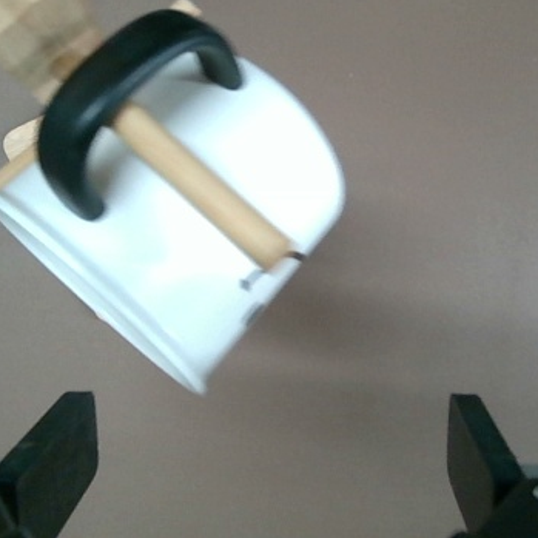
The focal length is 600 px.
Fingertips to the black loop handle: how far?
3.9 inches
